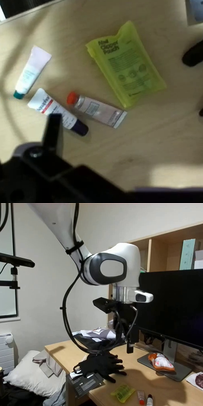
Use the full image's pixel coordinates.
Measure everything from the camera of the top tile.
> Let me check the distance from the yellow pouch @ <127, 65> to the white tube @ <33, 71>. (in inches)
4.5 in
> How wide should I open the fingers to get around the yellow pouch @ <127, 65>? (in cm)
5.8 cm
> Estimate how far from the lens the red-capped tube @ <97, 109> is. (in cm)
37.7 cm
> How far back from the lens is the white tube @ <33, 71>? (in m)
0.360 m
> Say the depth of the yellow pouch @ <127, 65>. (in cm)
35.8 cm
